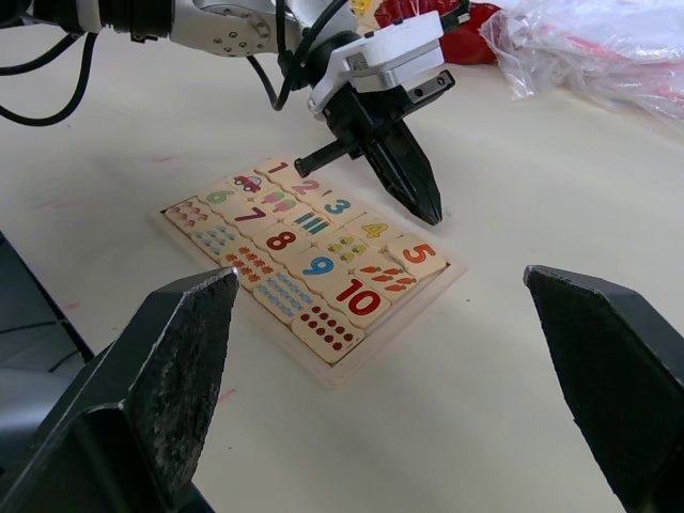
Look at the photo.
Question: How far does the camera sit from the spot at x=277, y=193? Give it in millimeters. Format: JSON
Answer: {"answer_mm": 333}

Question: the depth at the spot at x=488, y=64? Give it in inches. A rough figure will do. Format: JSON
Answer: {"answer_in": 22}

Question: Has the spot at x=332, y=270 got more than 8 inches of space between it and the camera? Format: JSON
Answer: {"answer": true}

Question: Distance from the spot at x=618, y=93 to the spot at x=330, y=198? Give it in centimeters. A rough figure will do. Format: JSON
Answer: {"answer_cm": 37}

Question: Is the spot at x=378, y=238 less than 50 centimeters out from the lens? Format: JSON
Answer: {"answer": true}

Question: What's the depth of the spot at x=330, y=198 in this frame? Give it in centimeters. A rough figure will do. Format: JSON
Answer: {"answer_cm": 33}

